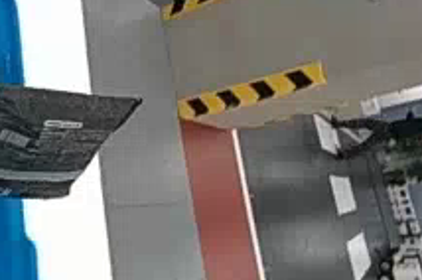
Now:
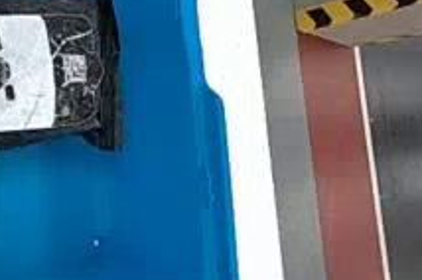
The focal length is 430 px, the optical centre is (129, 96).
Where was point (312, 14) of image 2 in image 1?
[192, 104]
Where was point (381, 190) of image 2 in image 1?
[265, 262]
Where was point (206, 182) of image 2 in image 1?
out of view
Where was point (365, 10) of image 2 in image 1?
[234, 102]
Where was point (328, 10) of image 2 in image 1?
[204, 101]
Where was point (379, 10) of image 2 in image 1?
[245, 102]
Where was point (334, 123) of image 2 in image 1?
[217, 202]
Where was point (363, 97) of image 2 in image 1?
[243, 176]
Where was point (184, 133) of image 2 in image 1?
[5, 276]
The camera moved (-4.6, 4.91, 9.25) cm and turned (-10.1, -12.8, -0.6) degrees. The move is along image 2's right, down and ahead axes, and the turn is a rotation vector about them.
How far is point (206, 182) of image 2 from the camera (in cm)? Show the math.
In image 1: out of view, so can't triangulate
Depth ≈ 22.0 cm
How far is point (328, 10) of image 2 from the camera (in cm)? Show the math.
In image 1: (204, 101)
Lens distortion: small
With the camera's turn undone = (204, 101) rotated by (10.1, 12.8, 0.6) degrees = (311, 23)
Shift in x = 311 − 328 = -17 px
Pixels from centre = 311 − 129 = 182 px
Depth = (focal length × move right − pixels from centre × move ahead) ÷ shift = (430 × (-4.6) − 182 × 9.25) ÷ (-17) = (-1978 − 1683.5) ÷ (-17) = -3661.5 ÷ (-17) = 215.4 cm
